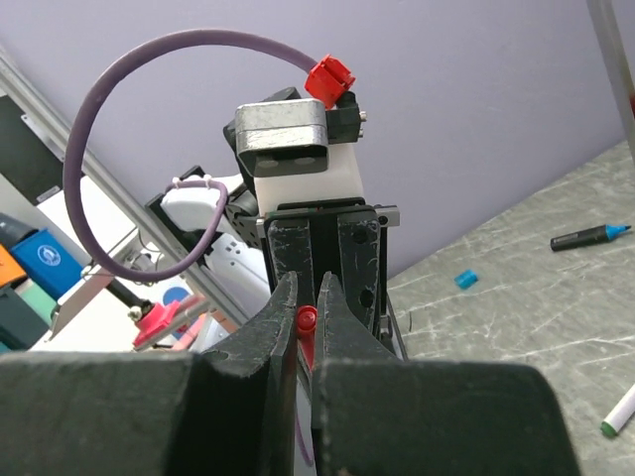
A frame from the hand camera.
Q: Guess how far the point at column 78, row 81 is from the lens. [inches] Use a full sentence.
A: From the viewpoint of this photo, the point at column 78, row 81 is 26 inches away.
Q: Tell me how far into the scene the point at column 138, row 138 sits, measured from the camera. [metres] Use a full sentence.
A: The depth of the point at column 138, row 138 is 0.70 metres.
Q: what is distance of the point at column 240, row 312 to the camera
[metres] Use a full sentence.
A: The point at column 240, row 312 lies at roughly 0.84 metres from the camera.
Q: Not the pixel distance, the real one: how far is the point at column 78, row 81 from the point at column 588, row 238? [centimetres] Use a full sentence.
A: distance from the point at column 78, row 81 to the point at column 588, row 238 is roughly 84 centimetres
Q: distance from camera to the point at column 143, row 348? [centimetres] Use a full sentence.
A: The point at column 143, row 348 is at a depth of 137 centimetres.
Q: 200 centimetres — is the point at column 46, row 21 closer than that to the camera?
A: yes
